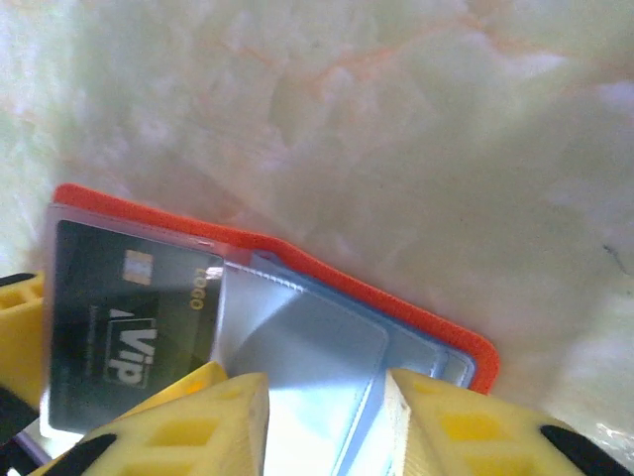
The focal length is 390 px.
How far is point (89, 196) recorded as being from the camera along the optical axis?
124 millimetres

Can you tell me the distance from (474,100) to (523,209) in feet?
0.092

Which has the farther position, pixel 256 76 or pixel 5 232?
pixel 5 232

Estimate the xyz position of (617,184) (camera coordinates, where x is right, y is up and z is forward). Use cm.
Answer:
(6.2, 1.1, 7.9)

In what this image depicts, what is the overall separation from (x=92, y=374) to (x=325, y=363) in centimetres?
8.4

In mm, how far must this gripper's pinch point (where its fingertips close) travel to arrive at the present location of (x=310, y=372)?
25

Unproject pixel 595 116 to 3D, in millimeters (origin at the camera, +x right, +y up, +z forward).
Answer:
(57, 25, 79)

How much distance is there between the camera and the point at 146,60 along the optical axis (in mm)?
143

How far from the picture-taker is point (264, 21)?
0.115m

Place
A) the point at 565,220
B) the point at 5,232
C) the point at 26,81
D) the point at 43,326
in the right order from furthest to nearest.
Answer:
the point at 5,232
the point at 26,81
the point at 43,326
the point at 565,220

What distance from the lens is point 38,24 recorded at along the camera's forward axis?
0.572 feet

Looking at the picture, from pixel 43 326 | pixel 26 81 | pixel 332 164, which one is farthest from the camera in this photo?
pixel 26 81

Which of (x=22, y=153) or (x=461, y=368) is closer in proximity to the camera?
(x=461, y=368)

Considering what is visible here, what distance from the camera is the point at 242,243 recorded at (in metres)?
0.126

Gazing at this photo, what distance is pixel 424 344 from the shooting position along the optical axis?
4.04 inches

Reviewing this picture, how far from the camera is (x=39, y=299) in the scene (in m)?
0.141

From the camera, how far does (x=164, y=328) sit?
12.8 cm

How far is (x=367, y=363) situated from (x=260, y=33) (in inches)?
4.06

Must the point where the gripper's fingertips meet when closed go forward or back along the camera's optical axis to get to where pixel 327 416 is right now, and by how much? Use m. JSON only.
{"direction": "forward", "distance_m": 0.025}

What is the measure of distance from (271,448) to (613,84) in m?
0.136

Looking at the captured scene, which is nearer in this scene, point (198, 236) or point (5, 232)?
point (198, 236)

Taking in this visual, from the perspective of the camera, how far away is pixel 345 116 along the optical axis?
107 mm

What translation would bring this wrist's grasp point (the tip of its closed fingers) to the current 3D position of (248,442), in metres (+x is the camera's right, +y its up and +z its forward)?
(-0.015, -0.003, -0.019)

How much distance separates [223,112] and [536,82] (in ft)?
0.301

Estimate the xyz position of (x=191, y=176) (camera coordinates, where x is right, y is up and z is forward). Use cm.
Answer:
(-4.7, 2.3, 14.1)

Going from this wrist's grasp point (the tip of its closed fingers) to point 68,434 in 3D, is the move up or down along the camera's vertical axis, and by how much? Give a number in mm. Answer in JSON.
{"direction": "down", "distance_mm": 36}
